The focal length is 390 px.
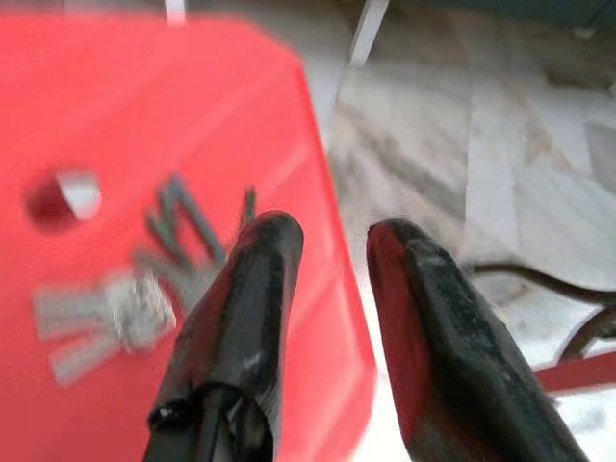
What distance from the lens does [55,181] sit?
164 millimetres

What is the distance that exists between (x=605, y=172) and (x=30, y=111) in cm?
113.0

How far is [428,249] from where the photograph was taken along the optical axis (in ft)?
0.241

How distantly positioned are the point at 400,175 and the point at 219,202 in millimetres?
680

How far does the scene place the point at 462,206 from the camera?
0.805m

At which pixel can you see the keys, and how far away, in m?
(115,307), 0.143 m

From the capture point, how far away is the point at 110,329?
14.1 cm

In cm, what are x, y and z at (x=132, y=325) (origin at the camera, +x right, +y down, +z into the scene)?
(-6.6, 3.7, 14.3)

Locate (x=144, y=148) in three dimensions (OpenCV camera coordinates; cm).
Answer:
(-7.7, -3.7, 18.0)

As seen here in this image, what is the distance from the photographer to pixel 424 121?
882 millimetres

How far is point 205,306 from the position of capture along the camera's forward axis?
0.205 feet

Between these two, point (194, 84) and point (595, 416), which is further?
point (595, 416)

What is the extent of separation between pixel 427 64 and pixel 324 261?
3.102 feet

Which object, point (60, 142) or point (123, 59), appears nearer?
point (60, 142)

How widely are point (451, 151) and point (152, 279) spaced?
82.5cm

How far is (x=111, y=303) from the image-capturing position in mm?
143

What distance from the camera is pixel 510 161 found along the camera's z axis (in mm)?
884

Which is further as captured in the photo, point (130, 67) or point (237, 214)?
point (130, 67)
